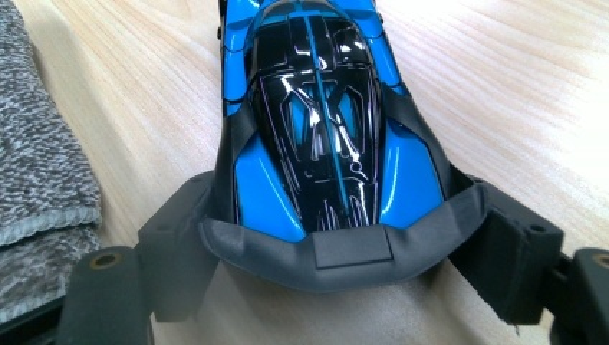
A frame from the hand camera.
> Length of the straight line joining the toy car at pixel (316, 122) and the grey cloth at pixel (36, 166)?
0.08m.
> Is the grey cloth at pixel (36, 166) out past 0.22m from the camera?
Nope.
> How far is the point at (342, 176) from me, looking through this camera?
0.08m.
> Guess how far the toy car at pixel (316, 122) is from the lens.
0.09m.
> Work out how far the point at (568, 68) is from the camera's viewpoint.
0.14m.
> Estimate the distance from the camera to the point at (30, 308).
0.07m.
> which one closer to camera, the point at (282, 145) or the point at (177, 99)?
The point at (282, 145).
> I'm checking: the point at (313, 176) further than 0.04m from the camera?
Yep.
